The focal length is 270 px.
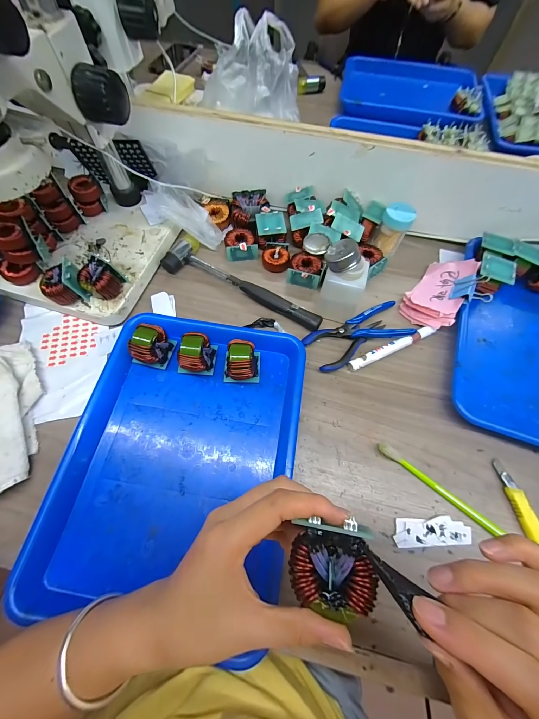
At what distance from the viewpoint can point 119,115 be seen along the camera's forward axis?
0.33m

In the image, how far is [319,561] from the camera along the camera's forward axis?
0.492 feet

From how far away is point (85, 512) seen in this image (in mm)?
297

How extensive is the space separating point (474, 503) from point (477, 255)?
0.37 m

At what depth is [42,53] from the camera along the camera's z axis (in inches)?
10.65

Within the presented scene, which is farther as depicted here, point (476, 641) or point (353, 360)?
point (353, 360)

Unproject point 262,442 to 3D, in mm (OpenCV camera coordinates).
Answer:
(-8, 100, 331)

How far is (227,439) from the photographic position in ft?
1.09

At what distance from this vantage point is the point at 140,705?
0.825 ft

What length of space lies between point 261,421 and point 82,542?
22.6cm

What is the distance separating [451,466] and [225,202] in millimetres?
523

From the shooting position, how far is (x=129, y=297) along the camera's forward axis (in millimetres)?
397

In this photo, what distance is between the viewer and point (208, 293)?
0.43 meters

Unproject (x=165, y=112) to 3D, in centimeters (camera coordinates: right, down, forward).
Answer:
(-15.8, -37.2, 41.1)

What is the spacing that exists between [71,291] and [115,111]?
0.727ft

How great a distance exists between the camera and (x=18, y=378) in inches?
13.53

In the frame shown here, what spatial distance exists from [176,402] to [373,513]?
0.27m

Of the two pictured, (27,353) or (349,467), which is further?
(27,353)

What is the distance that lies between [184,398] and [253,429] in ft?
0.33

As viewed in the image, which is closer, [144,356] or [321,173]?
[144,356]

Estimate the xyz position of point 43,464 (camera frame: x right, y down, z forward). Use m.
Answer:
(-0.269, 0.125, 0.323)

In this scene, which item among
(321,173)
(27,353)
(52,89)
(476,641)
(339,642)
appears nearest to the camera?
(476,641)

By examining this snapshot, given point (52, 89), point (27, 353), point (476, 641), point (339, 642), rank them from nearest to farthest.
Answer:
1. point (476, 641)
2. point (339, 642)
3. point (52, 89)
4. point (27, 353)
